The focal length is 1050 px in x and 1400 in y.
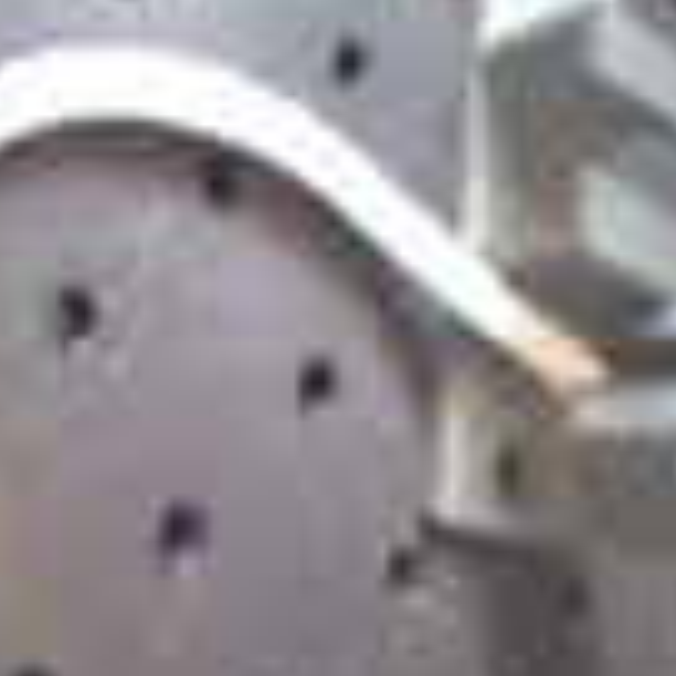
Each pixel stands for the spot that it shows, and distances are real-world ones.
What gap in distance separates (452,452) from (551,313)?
22 millimetres

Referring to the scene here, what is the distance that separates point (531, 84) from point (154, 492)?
0.07m

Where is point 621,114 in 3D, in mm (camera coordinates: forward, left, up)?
(141, -39, 24)

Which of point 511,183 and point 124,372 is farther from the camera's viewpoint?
point 511,183

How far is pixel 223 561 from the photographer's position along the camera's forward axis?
12.9 cm

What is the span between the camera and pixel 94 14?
0.401 ft

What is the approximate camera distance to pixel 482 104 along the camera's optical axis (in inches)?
6.00

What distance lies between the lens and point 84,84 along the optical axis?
0.12m

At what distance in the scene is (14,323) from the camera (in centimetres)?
11.6

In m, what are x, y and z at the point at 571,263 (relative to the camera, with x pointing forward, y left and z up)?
(0.134, -0.030, 0.007)

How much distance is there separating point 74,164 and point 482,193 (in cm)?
6.0

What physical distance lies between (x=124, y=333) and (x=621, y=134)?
2.93 inches

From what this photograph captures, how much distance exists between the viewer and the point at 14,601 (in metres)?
0.11

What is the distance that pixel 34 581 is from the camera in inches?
4.54

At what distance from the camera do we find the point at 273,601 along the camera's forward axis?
0.13 metres

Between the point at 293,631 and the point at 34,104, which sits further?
the point at 293,631

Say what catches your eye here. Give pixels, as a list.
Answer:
- grey fixture (561, 4)
- cable (44, 104)
